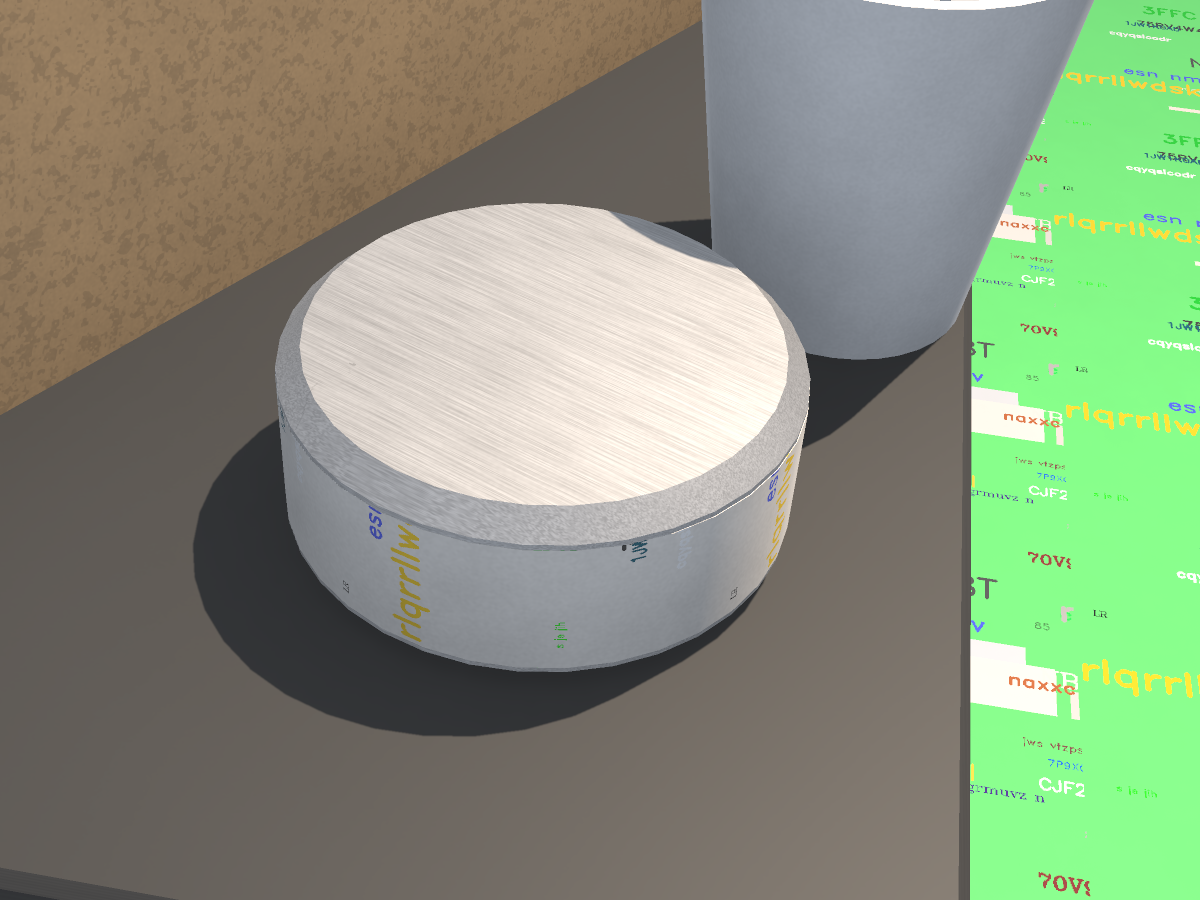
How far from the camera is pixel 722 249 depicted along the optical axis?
12.99 inches

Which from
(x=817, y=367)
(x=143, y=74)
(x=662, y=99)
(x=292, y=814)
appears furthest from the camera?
(x=662, y=99)

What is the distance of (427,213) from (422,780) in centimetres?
14.7

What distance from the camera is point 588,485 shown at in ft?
0.805

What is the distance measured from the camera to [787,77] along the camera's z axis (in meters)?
0.286

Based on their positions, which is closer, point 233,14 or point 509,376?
point 509,376

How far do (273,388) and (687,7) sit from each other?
0.547 feet

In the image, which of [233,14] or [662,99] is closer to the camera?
[233,14]

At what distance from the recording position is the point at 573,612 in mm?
251

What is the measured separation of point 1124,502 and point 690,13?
1.077 metres

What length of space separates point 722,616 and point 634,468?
3.4cm

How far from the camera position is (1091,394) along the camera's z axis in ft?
4.959

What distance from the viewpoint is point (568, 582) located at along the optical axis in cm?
24.6

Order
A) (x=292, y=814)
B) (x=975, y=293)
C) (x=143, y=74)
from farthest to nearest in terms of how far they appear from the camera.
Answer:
1. (x=975, y=293)
2. (x=143, y=74)
3. (x=292, y=814)

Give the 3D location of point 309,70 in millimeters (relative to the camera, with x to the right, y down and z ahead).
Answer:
(-55, -72, 324)

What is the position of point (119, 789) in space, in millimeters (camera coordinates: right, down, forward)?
(-68, 48, 244)

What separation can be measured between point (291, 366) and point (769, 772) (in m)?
0.095

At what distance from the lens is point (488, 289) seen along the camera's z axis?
0.279 meters

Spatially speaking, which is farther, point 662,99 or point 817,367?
point 662,99

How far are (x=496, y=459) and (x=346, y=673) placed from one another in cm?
4.3

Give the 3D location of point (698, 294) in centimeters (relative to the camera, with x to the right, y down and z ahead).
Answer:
(1.6, -2.6, 28.1)

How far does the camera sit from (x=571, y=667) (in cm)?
25.9

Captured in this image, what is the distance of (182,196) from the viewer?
0.313 metres
